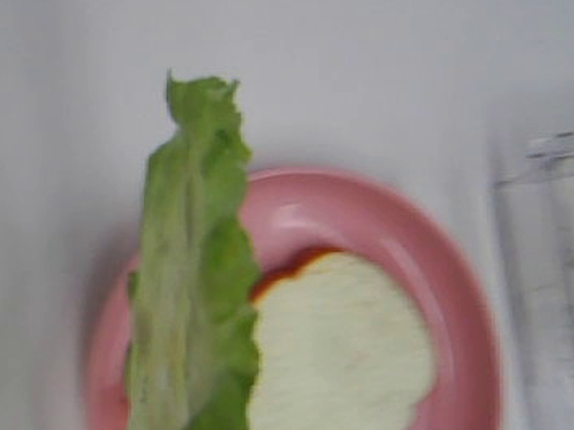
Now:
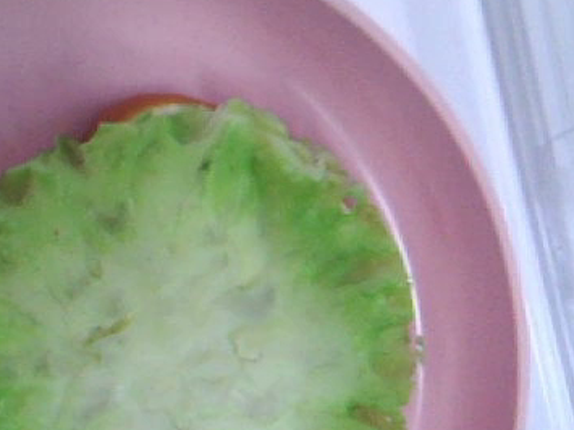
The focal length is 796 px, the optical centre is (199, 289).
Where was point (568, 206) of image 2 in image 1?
[536, 329]
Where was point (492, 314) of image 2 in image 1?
[491, 376]
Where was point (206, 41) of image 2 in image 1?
[355, 223]
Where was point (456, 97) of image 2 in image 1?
[476, 263]
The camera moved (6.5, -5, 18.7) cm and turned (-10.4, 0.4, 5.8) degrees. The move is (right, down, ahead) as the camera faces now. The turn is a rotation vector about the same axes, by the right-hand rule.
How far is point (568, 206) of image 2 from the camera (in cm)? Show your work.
Same point in image 1: (536, 329)
Lens distortion: small
Corrected for the turn = (536, 329) rotated by (10.4, -0.4, -5.8) degrees = (528, 150)
Shift in y = 150 − 206 = -56 px
Pixels from centre = 150 − 289 = -139 px
Depth = (focal length × move down − pixels from centre × move ahead) ÷ shift = (796 × (-5) − (-139) × 18.7) ÷ (-56) = (-3980 − (-2599.3)) ÷ (-56) = -1380.7 ÷ (-56) = 24.7 cm
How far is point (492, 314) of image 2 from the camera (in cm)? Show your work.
Same point in image 1: (491, 376)
Lens distortion: small
Corrected for the turn = (491, 376) rotated by (10.4, -0.4, -5.8) degrees = (485, 202)
Shift in y = 202 − 314 = -112 px
Pixels from centre = 202 − 289 = -87 px
Depth = (focal length × move down − pixels from centre × move ahead) ÷ shift = (796 × (-5) − (-87) × 18.7) ÷ (-112) = (-3980 − (-1626.9)) ÷ (-112) = -2353.1 ÷ (-112) = 21.0 cm
